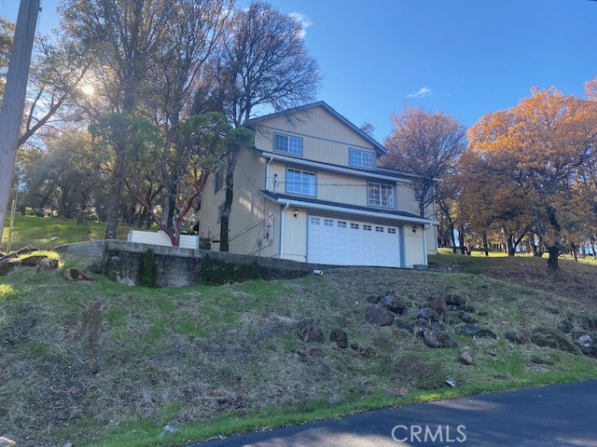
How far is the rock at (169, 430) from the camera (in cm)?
696.9
